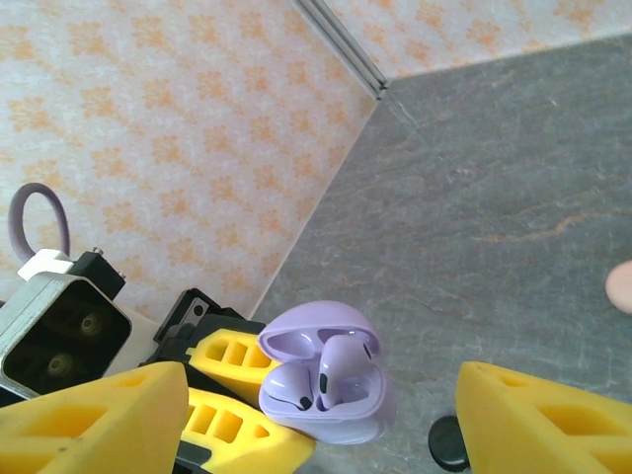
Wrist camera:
Q1. Is the Euclidean distance from the gripper fingertips to the earbud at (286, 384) at most 3.3 centimeters?
A1. nope

Q2. Moving 2.8 centimeters along the pointing direction, do the gripper's fingertips undershoot the lilac case at (294, 338)?
A2. yep

Q3. Is the lilac case at (294, 338) within 1 centimeter of the line the gripper points along?
A3. nope

